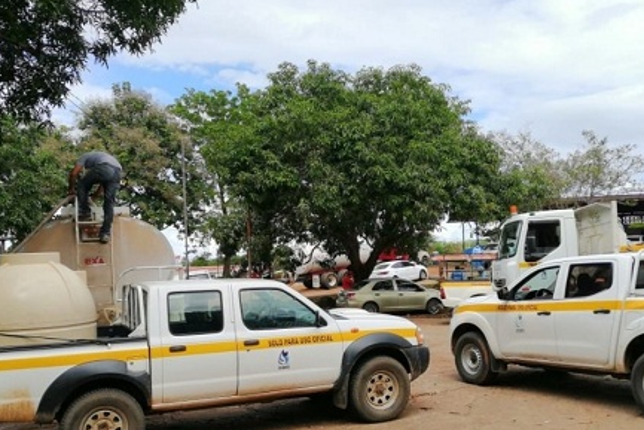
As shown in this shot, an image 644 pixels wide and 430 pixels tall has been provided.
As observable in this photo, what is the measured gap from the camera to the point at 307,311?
294 inches

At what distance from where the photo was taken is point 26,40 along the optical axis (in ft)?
28.1

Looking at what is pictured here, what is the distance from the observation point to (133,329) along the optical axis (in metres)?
7.17

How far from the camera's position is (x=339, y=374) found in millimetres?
7413

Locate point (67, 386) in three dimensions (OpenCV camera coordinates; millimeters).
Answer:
(-2338, 1576, 6255)

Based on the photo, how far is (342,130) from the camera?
20921mm

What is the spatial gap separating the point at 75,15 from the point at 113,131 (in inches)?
1099

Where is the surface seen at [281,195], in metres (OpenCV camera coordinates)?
(-1.27, -0.61, 21.55)

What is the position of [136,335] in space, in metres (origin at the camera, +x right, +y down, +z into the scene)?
(-1.87, 1.22, 6.84)

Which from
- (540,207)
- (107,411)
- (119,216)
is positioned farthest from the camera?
(540,207)

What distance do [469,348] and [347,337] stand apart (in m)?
3.11

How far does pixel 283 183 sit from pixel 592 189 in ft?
65.6

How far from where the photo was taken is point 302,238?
974 inches

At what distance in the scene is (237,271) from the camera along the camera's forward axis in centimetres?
3604

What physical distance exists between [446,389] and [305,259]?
685 inches

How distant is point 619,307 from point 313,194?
13.6 metres

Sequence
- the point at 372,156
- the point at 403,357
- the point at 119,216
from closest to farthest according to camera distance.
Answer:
the point at 403,357
the point at 119,216
the point at 372,156

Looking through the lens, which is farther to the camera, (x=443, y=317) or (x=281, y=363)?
(x=443, y=317)

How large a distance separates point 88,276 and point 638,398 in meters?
6.87

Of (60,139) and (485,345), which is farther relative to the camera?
(60,139)

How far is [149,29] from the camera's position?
8.65m

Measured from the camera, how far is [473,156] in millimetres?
21940

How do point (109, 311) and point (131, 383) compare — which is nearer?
point (131, 383)
